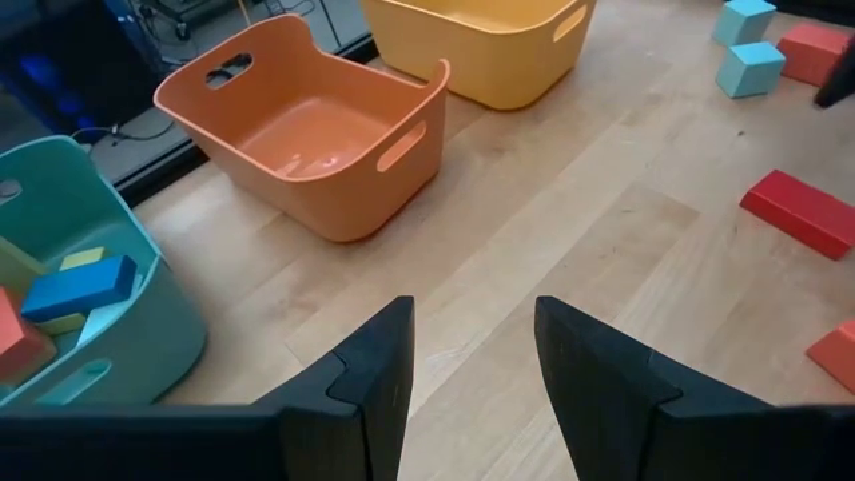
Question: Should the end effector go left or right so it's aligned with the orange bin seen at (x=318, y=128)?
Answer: Left.

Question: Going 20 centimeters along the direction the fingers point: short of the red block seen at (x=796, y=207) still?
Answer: No.

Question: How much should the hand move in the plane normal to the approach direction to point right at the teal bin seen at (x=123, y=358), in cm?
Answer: Left by 16.3 centimeters and down by 7.1 centimeters.

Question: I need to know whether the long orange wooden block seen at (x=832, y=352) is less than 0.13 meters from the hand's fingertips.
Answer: No.

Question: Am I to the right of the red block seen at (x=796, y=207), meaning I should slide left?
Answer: No.

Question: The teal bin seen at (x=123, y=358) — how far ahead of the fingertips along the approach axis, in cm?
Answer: 8.4 centimeters.

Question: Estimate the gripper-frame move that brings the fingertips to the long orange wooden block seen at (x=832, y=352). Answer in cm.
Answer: Right by 18.7 centimeters, down by 6.6 centimeters and forward by 8.4 centimeters.

